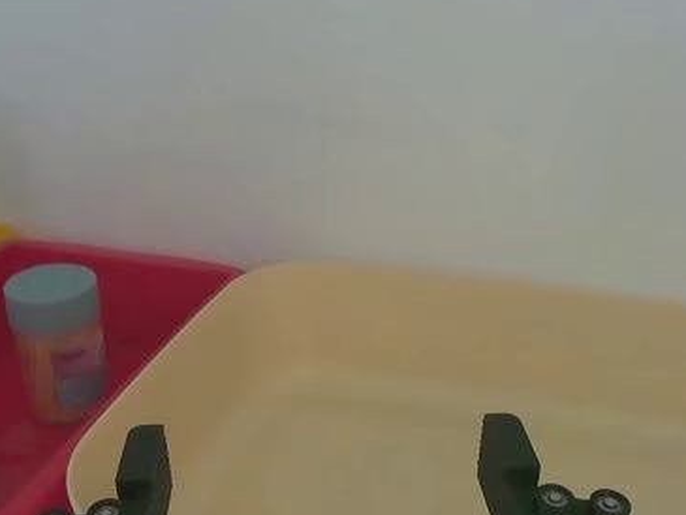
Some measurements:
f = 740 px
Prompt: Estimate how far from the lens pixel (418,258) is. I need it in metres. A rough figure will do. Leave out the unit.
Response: 0.44

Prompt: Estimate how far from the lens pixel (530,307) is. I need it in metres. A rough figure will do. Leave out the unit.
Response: 0.42

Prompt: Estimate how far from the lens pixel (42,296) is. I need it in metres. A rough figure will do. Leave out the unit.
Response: 0.38

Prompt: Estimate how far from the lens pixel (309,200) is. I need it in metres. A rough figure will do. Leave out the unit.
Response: 0.45

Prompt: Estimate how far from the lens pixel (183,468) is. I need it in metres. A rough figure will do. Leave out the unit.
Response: 0.35

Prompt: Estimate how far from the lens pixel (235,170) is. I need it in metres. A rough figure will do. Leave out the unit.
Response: 0.45

